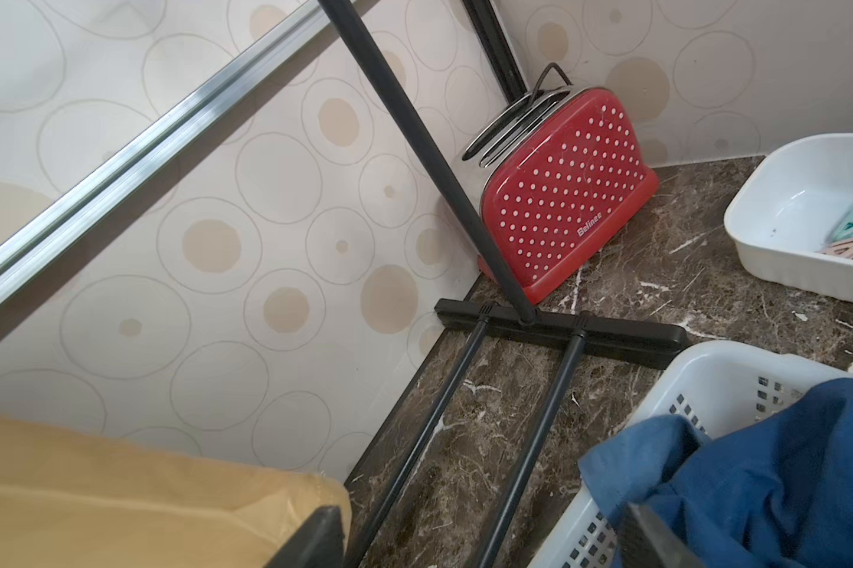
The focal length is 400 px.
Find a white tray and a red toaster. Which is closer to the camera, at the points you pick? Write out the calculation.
White tray: at (728, 383), depth: about 30.7 cm
Red toaster: at (555, 176), depth: about 51.1 cm
Compare the depths: 30.7 < 51.1
Answer: white tray
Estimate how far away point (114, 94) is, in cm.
38.7
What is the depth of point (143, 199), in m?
0.414
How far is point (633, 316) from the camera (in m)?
0.493
